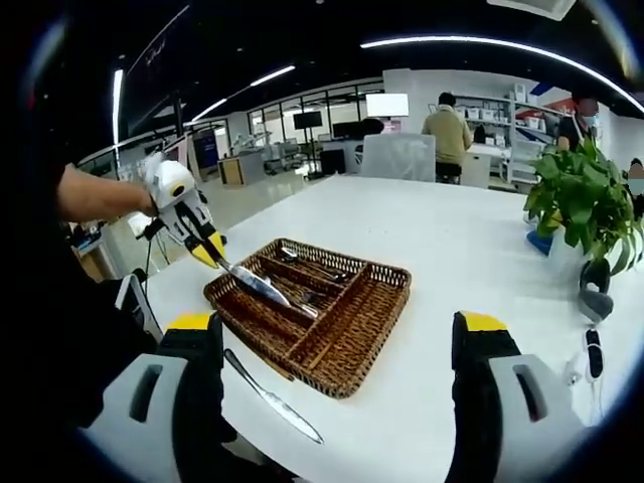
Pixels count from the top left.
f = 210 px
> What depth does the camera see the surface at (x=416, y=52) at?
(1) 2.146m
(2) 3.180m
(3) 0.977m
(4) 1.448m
2
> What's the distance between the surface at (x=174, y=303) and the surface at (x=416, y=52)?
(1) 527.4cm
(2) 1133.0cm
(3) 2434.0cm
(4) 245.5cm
1
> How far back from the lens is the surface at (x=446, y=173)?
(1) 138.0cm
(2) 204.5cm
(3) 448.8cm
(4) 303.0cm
2
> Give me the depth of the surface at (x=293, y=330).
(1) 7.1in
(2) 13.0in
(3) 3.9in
2
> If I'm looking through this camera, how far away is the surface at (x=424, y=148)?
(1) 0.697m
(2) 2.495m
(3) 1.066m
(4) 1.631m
3
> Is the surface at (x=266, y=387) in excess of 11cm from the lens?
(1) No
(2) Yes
2
